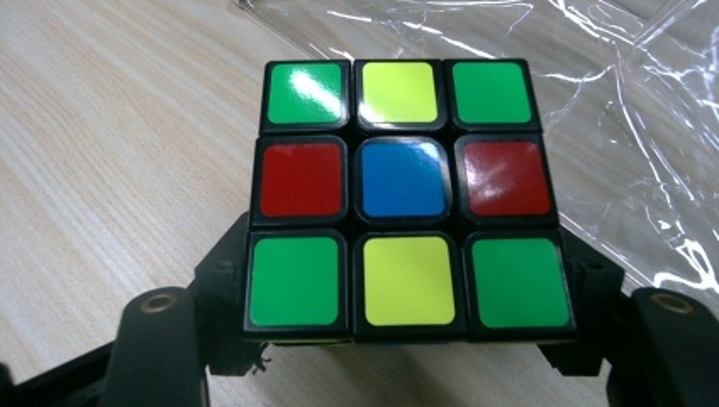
Question: Work out how far pixel (424,109) is from the camera's viewpoint. Measure in cm. Round it.
Answer: 7

Question: So how much further back is pixel (194,58) than pixel (339,250), then? Measure in cm. Round it.
Answer: 9

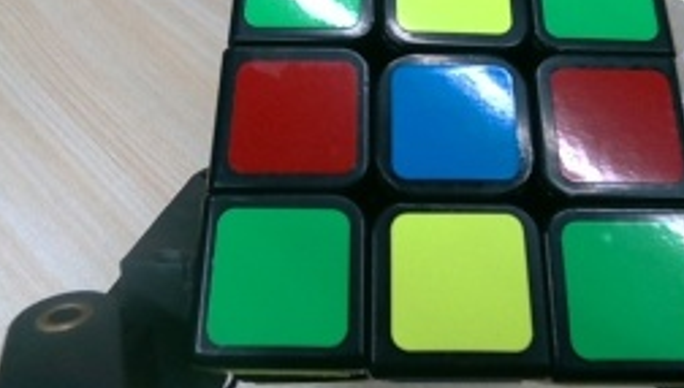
Question: Work out how far pixel (612,202) is from the camera's viewpoint. Measure in cm. Round it.
Answer: 6

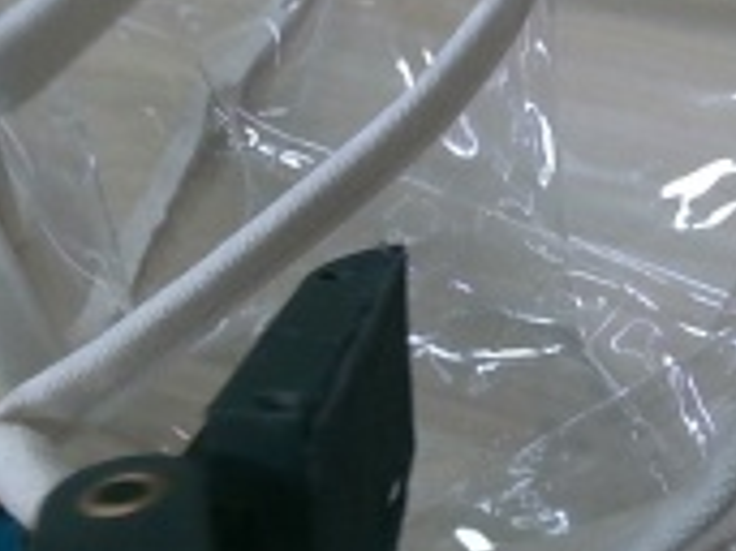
Question: Work out how far pixel (557,251) is from the camera's viewpoint. Measure in cm. Round it.
Answer: 26

